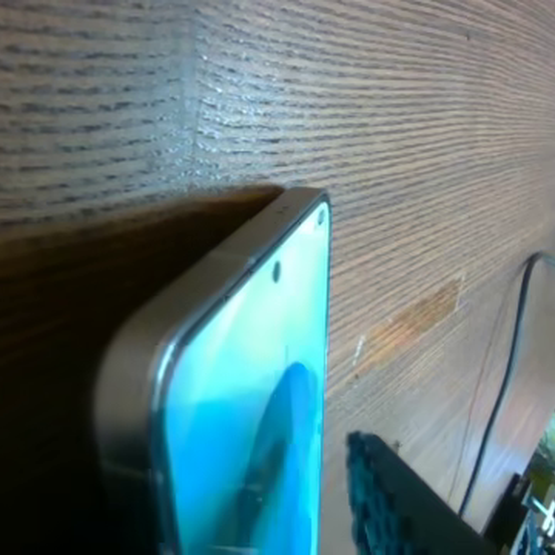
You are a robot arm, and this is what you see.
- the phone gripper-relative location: left 1 centimetre, up 3 centimetres, back 2 centimetres
